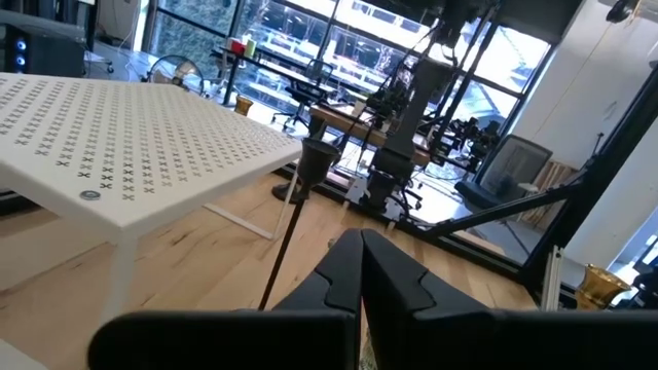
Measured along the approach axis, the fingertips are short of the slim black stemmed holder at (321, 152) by 16.2 cm.
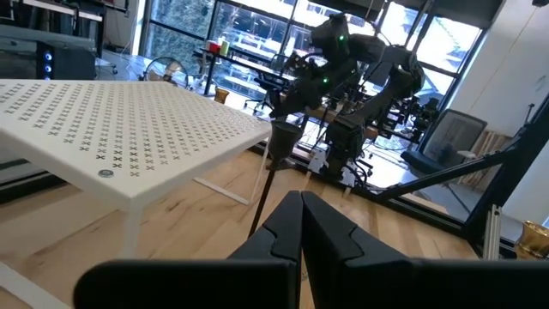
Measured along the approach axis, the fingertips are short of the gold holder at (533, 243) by 11.6 cm.
